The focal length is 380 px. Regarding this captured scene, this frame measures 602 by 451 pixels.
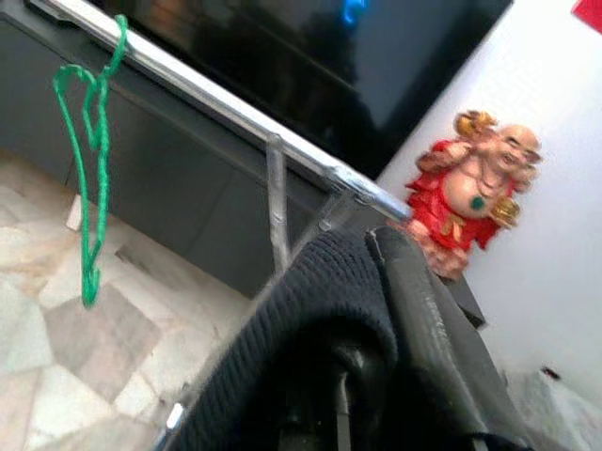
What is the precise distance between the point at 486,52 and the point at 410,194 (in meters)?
0.452

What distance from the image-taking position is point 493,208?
3.462ft

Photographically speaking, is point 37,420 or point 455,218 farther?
point 455,218

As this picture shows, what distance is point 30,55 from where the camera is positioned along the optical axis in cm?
91.4

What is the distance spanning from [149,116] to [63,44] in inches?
11.49

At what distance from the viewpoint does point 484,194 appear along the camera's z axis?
3.421ft

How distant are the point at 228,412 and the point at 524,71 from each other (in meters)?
1.293

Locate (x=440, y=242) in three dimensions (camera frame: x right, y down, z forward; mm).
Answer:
(392, 62, 1080)

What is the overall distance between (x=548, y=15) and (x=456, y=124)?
14.21 inches

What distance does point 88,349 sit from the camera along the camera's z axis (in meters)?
0.965

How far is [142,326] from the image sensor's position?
110.2 centimetres

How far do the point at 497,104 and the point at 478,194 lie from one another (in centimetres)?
31.2

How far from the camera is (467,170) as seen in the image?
1047mm

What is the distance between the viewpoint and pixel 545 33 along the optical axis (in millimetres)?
1044

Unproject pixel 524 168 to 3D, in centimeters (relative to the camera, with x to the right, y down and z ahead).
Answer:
(61.6, -14.5, 105.7)

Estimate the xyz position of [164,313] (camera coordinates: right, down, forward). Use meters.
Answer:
(-0.423, 0.285, 1.180)

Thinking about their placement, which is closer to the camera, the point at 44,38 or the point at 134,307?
the point at 44,38

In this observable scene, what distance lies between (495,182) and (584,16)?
1.577 ft

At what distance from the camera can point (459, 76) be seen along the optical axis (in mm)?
1125

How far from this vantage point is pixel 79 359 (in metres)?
0.932
